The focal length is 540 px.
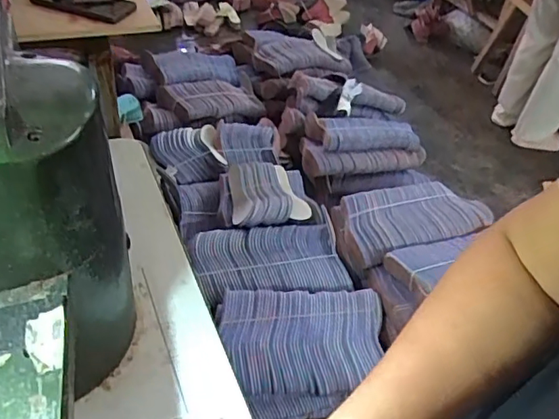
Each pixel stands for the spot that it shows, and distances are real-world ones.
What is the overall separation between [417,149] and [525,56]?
903mm

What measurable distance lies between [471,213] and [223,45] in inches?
60.17

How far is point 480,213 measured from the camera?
5.167 ft

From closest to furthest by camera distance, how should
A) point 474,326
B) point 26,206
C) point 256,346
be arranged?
point 474,326 → point 26,206 → point 256,346

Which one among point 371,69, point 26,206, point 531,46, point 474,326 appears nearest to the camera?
point 474,326

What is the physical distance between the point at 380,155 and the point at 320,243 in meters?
0.480

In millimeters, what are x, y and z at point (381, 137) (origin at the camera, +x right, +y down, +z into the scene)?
(341, -241, 1794)

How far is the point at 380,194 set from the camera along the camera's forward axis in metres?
1.556

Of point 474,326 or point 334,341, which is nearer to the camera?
point 474,326

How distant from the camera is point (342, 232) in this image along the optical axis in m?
1.518

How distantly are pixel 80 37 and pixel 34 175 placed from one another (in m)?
0.524

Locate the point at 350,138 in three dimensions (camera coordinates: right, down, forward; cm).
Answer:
(23.1, -23.2, 174.2)

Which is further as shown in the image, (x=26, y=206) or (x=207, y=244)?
(x=207, y=244)

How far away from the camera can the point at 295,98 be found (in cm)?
200.4

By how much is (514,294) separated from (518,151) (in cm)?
226.0

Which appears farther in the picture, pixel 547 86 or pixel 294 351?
pixel 547 86

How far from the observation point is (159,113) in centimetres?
197.6

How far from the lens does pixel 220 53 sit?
8.308 ft

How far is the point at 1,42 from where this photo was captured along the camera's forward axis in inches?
20.09

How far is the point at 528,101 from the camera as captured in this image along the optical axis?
2411 mm

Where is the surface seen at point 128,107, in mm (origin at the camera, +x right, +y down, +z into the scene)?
(-387, -260, 1358)

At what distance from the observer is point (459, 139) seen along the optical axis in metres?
2.439

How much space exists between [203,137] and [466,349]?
1484 mm
